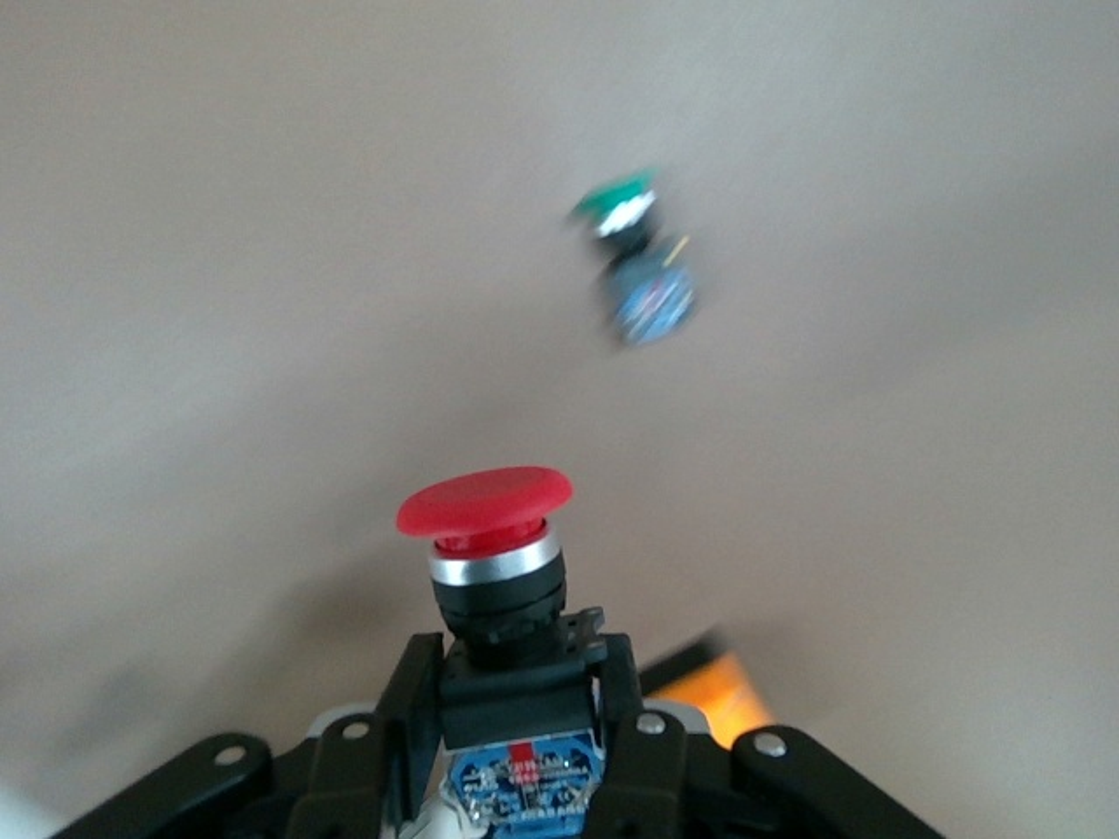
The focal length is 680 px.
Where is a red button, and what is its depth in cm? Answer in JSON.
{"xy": [479, 514], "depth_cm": 14.6}
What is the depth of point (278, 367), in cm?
38.4
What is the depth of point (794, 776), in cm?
10.0
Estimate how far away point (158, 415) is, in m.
0.391
